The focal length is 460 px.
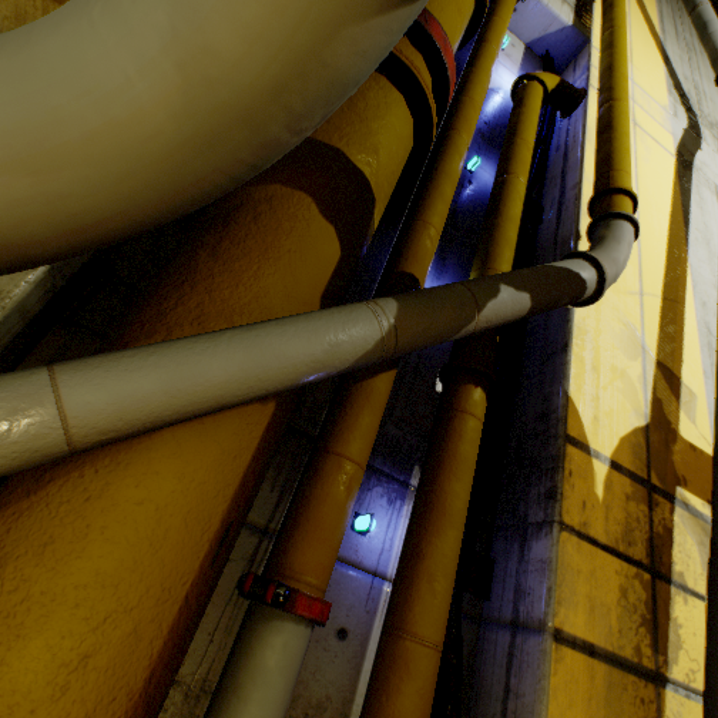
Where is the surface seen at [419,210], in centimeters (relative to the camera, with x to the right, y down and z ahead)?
(37, -91, 271)

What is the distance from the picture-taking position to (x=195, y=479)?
4.51 ft

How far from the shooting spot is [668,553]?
8.09ft

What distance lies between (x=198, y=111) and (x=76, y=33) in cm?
27

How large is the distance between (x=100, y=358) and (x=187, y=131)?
0.65 m

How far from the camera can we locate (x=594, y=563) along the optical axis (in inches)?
87.3

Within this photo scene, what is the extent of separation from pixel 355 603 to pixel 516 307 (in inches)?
60.7

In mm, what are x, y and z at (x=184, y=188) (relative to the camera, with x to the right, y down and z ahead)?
(-416, -411, 1099)

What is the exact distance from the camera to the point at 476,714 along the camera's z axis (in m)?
2.11

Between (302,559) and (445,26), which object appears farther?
(445,26)

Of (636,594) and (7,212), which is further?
(636,594)

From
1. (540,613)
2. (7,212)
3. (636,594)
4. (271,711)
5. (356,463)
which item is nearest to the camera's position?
(7,212)

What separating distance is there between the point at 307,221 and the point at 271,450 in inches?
36.5

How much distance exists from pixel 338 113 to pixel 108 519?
6.55ft

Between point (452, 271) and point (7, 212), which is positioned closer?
point (7, 212)

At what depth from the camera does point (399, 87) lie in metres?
2.54

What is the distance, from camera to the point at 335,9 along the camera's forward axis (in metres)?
0.81

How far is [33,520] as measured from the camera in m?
1.20

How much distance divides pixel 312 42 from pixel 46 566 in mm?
1326

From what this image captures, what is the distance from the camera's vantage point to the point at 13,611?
3.64ft

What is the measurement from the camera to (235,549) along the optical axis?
1995mm

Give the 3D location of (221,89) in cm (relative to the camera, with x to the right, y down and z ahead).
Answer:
(-28, -55, 92)

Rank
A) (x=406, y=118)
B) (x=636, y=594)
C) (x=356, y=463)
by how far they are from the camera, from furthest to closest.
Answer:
(x=406, y=118) > (x=636, y=594) > (x=356, y=463)
